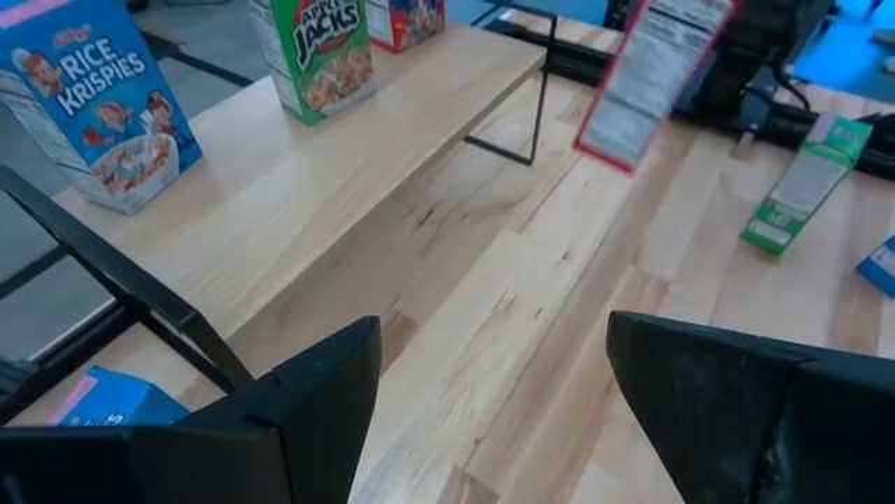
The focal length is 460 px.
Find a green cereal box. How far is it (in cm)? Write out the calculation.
Location: (828, 156)
Edges: (787, 169), (827, 195)
Apparent size = √((827 - 787)² + (195 - 169)²) = 48 px
Real size ≈ 4.1 cm
Distance from the camera = focal length × real size / apparent size = 460 × 4.1 / 48 = 39.3 cm
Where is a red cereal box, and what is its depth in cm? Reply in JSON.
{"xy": [406, 21], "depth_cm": 42.8}
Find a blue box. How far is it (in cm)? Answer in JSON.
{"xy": [86, 91], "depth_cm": 25.2}
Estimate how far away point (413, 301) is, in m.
0.452
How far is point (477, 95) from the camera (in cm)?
39.5
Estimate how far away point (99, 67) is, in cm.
25.5
